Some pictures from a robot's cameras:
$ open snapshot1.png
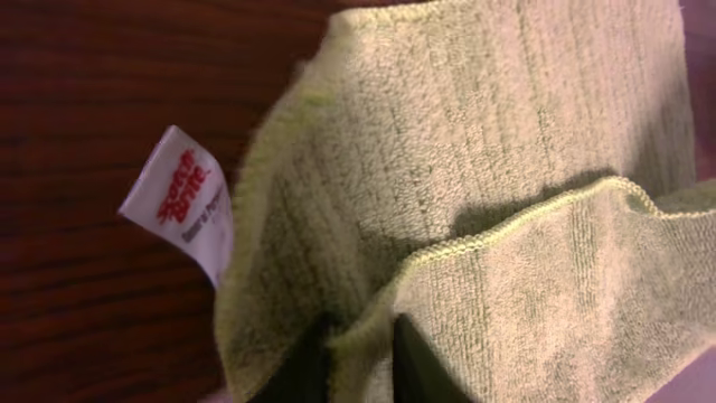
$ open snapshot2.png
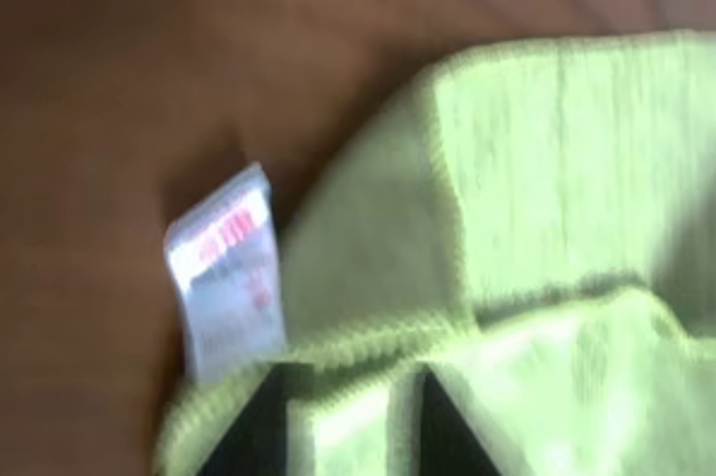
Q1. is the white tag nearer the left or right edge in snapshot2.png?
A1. Left

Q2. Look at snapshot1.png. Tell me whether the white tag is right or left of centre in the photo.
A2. Left

